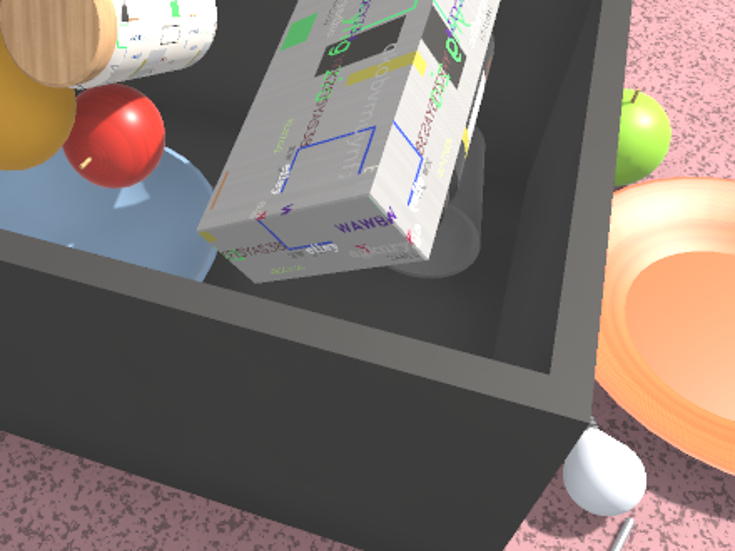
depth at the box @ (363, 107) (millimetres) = 313
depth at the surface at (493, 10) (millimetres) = 373
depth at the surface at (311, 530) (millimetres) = 393
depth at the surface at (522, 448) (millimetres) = 280
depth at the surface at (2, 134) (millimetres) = 386
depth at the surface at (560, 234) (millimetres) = 332
